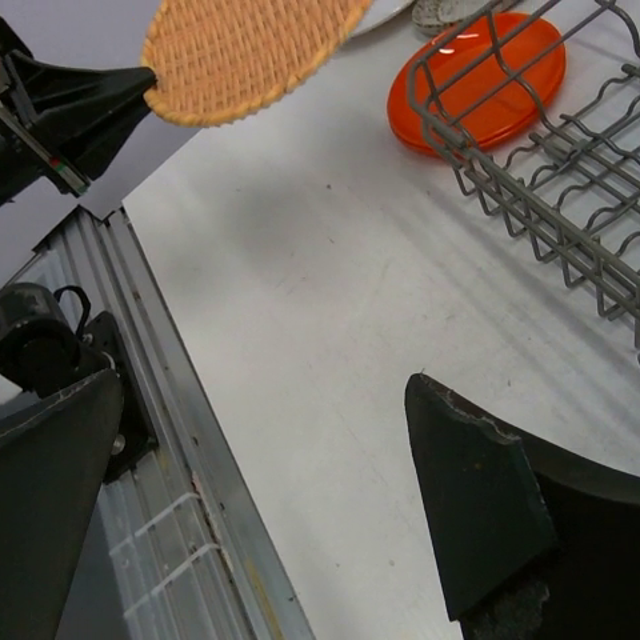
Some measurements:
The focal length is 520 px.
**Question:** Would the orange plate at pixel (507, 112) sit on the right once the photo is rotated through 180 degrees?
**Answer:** no

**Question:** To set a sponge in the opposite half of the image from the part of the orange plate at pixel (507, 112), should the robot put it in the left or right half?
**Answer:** left

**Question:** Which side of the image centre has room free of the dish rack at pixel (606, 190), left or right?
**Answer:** left

